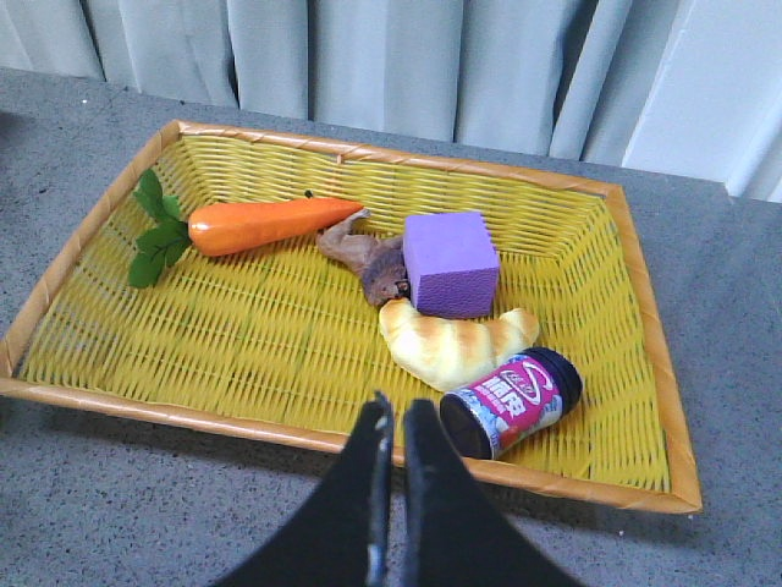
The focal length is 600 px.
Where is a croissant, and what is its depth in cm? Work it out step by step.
Pixel: (449, 354)
Edges: (386, 341), (516, 352)
Span in pixels = √((516 - 386)² + (352 - 341)²) = 130 px
True span ≈ 9.0 cm
Depth = focal length × true span / span in pixels = 600 × 9.0 / 130 = 41.5 cm
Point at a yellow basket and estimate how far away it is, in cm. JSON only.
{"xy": [259, 343], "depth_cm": 43.4}
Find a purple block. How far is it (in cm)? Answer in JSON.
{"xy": [452, 262], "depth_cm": 42.7}
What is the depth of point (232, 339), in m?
0.433
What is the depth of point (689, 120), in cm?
61.8
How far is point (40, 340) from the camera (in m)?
0.361
